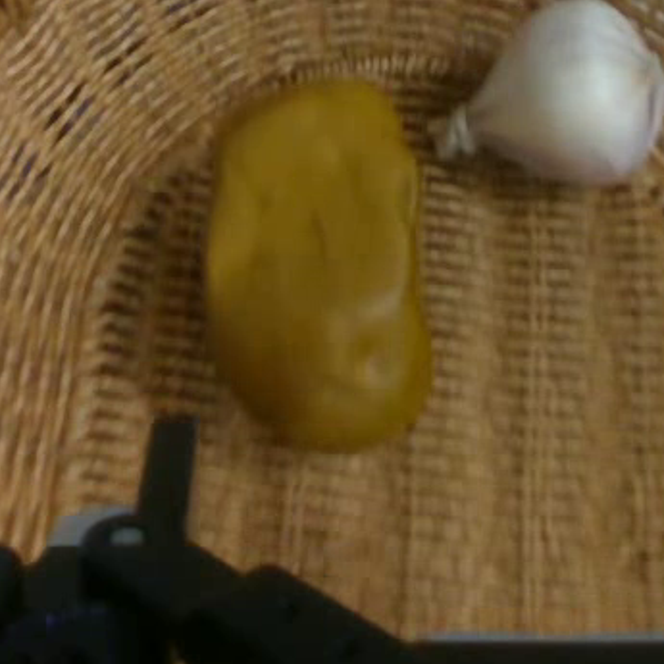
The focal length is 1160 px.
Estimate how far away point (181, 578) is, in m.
0.123
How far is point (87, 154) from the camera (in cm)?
32.0
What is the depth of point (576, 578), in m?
0.286
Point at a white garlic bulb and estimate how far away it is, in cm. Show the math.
Pixel: (576, 99)
Edge pixels: (500, 58), (629, 174)
Span in the image = √((629 - 500)² + (174 - 58)²) = 173 px
Actual span ≈ 4.5 cm
Depth = focal length × actual span / span in the image = 1160 × 4.5 / 173 = 30.2 cm
